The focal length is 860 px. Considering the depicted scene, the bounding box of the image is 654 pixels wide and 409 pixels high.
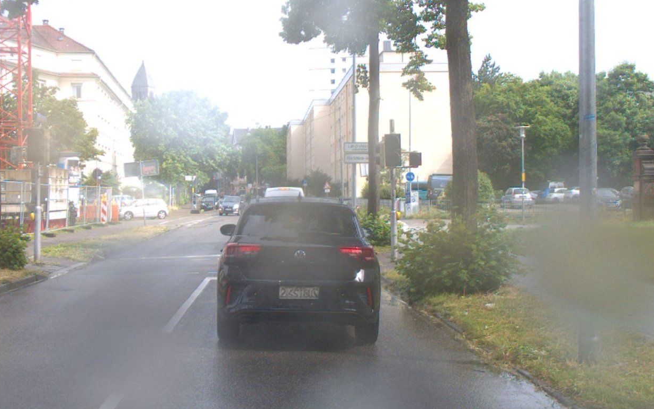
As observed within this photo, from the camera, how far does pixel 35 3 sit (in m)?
16.9

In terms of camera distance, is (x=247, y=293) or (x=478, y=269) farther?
(x=478, y=269)

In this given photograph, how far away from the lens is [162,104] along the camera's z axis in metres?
77.6

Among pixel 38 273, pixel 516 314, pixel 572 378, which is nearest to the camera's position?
pixel 572 378

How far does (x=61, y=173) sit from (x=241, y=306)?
123ft

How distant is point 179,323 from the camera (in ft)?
34.4

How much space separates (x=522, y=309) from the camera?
36.1 ft

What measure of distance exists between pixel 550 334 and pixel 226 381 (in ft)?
11.4

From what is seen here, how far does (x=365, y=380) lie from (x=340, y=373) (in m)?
0.34

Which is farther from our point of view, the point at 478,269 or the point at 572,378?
the point at 478,269

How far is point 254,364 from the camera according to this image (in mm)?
8322

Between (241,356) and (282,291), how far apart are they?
2.40ft

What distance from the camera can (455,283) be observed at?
1288 cm

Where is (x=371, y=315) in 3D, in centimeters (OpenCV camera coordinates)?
(45, 107, 868)

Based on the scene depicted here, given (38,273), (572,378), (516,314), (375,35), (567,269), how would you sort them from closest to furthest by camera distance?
(572,378)
(516,314)
(567,269)
(38,273)
(375,35)

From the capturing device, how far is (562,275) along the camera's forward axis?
15771mm

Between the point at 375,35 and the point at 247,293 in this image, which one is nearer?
the point at 247,293

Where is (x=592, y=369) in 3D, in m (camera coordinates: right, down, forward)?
(2.31, 1.37, 7.58)

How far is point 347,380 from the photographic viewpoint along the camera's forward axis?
849cm

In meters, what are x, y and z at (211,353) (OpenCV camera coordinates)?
(-1.16, 1.42, 8.53)

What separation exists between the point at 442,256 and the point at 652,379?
20.5ft

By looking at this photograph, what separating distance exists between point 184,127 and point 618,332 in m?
70.7

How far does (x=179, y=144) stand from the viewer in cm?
7865
